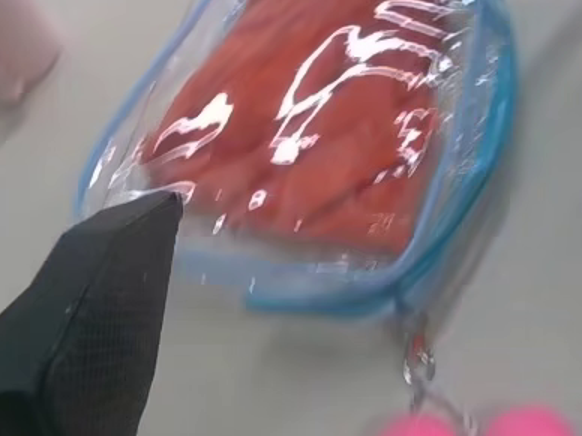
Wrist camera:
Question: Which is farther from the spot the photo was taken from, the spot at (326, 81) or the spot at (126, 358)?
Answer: the spot at (326, 81)

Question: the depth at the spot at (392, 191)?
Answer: 0.253 m

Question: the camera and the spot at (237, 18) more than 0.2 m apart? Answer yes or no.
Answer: yes

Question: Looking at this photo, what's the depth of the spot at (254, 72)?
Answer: 0.302 m

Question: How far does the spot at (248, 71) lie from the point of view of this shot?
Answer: 0.304 m

